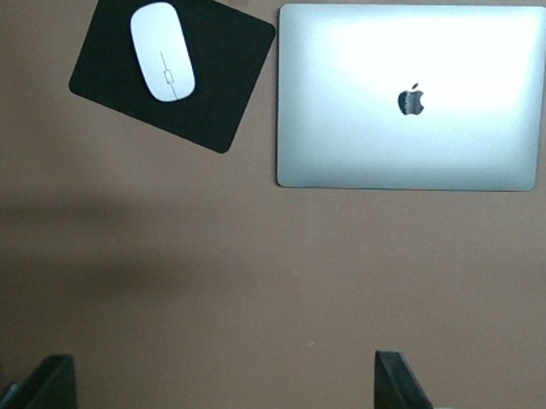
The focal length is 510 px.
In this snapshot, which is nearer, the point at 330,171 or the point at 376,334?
the point at 330,171

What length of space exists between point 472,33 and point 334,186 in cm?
23.3

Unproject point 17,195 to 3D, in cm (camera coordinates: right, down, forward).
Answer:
(-31.7, -1.2, 62.3)

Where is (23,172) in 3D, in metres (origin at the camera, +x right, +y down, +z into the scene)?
(-0.309, -0.039, 0.617)

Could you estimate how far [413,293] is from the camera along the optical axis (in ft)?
2.095

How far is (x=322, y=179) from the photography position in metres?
0.606

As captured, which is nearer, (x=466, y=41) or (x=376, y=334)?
(x=466, y=41)

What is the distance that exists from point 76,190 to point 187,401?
30.7cm

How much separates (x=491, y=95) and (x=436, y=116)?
6.7cm

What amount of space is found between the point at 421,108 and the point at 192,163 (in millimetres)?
276

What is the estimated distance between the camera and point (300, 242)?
2.061ft

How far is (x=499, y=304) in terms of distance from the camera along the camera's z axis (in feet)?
2.097

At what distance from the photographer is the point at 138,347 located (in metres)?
0.660

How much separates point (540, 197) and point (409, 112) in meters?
0.189

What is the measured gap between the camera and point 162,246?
24.90 inches

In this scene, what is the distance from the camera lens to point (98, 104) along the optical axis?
1.963 feet

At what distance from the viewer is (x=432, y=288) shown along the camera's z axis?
2.090 feet

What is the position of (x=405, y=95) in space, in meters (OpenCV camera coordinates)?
(0.153, -0.126, 0.584)

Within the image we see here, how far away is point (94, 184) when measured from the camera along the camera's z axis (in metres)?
0.618

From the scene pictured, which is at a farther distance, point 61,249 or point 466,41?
point 61,249

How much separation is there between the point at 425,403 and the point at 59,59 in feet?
1.936
